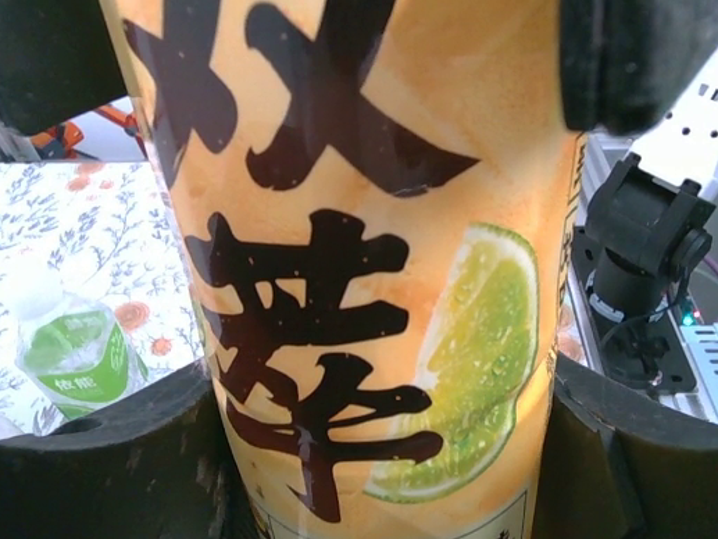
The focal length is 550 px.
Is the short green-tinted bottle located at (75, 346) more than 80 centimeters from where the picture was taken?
nope
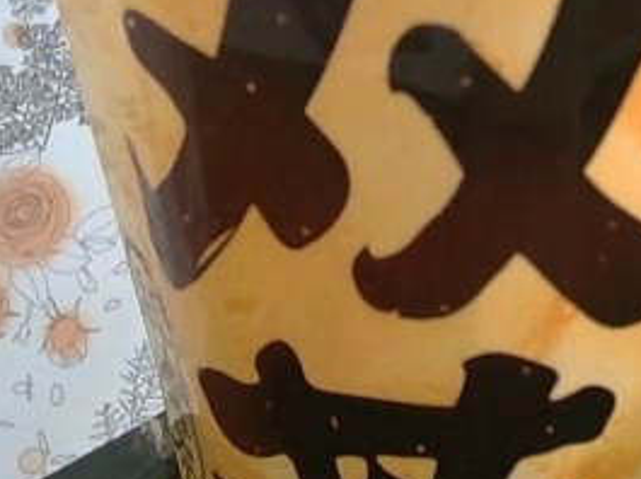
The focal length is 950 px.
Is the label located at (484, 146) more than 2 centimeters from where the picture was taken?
yep
